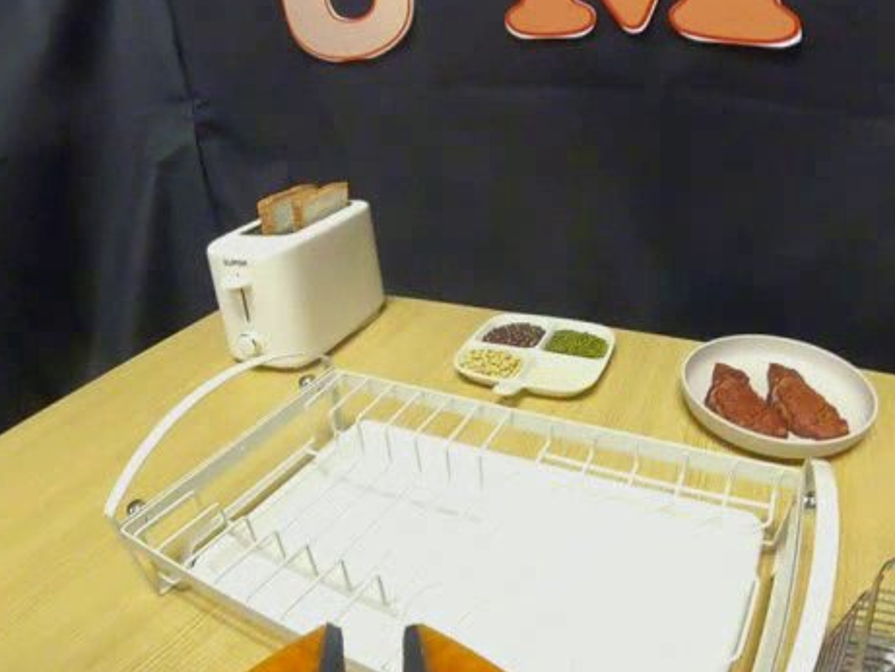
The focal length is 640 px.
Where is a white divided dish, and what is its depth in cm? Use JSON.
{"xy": [540, 356], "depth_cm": 63.2}
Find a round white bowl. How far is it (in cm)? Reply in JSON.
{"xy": [777, 393], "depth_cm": 49.5}
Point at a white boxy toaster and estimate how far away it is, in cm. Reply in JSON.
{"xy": [298, 284], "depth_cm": 63.4}
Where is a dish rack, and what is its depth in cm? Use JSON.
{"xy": [468, 521], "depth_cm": 42.9}
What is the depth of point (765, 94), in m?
0.506
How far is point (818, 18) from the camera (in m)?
0.416
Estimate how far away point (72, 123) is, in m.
0.889
